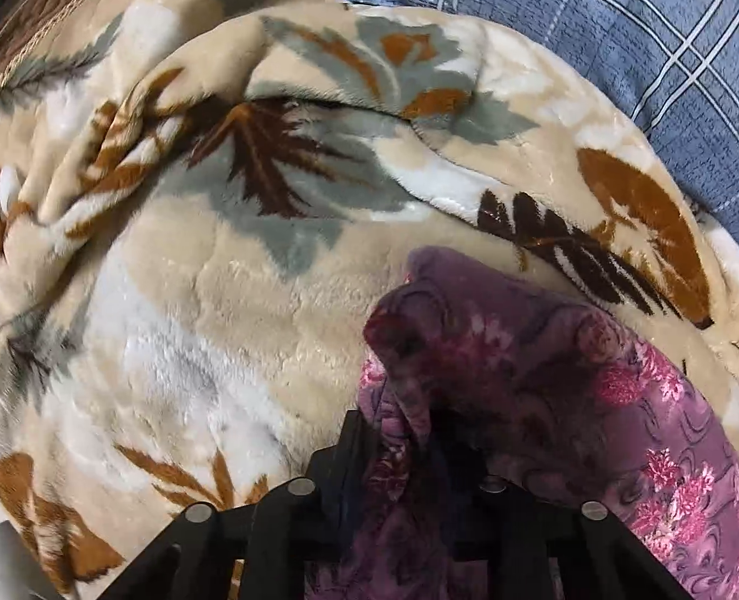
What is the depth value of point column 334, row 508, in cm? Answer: 6.7 centimeters
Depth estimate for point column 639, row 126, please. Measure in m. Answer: 0.143 meters
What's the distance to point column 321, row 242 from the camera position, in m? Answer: 0.115 meters
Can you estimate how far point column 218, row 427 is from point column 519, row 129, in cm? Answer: 17.9 centimeters
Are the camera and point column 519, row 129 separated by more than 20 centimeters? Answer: no
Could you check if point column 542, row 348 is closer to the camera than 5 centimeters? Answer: no
